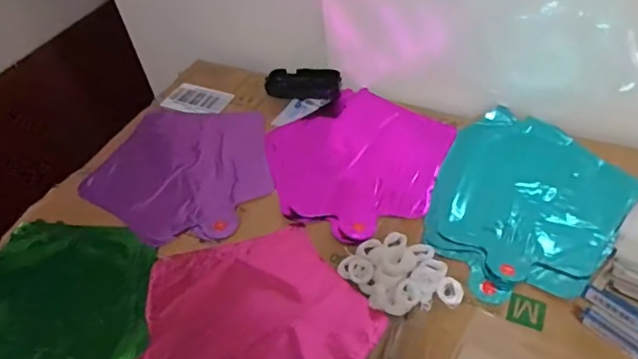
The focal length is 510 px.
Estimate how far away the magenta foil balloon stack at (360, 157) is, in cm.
66.0
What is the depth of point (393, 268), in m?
0.498
